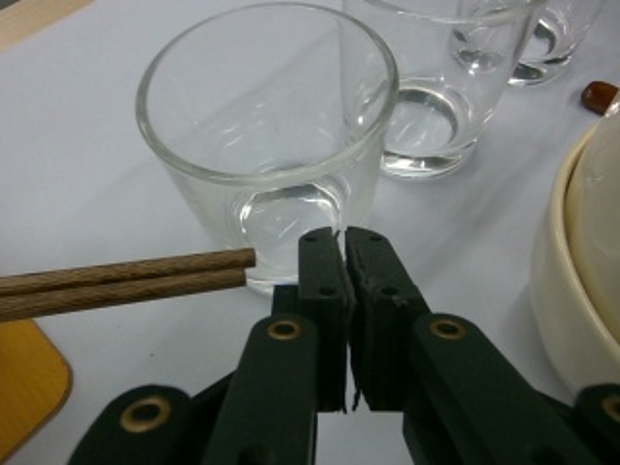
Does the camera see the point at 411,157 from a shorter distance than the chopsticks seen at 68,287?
No.
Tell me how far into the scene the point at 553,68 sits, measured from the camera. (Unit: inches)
Somewhere near 9.0 inches.
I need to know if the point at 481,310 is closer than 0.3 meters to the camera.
Yes.
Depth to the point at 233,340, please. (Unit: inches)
6.5 inches.
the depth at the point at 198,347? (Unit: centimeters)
Estimated at 16.5 centimeters.
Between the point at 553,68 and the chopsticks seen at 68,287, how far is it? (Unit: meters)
It comes to 0.252 meters.
